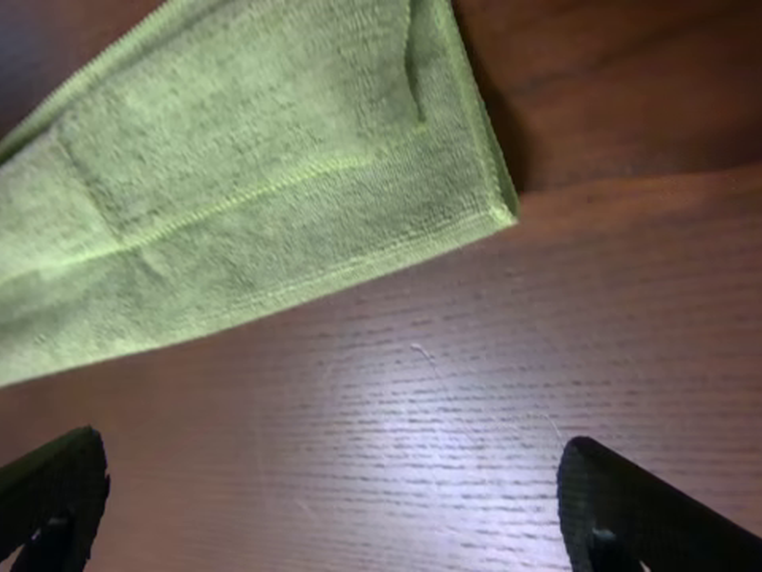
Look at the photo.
Centering the claw on the cloth seen at [257, 161] means moving it 3 cm to the left and 3 cm up.
